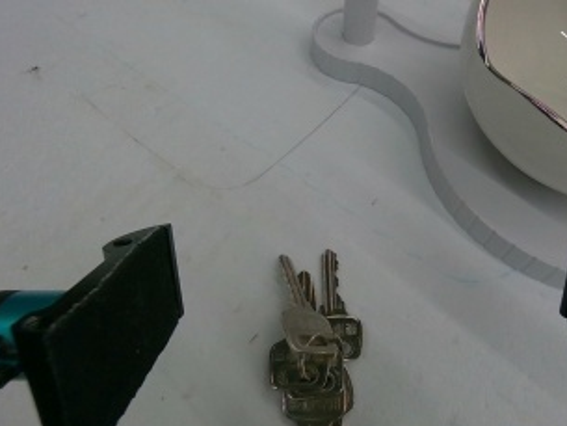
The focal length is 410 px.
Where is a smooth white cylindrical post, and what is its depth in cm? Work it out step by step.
Pixel: (352, 36)
Edge pixels: (345, 21), (375, 23)
Apparent size = sqrt((375 - 345)**2 + (23 - 21)**2) = 30 px
Real size ~ 1.8 cm
Distance = focal length * real size / apparent size = 410 * 1.8 / 30 = 24.6 cm
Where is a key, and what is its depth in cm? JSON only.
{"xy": [348, 326], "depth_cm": 17.0}
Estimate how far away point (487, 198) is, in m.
0.195
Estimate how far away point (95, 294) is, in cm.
6.4
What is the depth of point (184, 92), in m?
0.244
